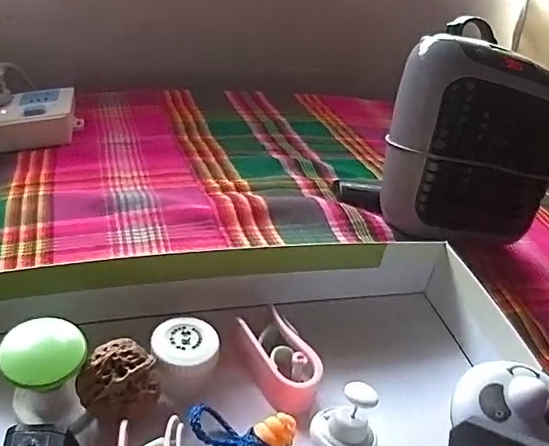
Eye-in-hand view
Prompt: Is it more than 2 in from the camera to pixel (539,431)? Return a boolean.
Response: true

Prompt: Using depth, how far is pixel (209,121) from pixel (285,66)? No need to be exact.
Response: 7 in

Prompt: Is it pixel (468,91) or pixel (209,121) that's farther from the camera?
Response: pixel (209,121)

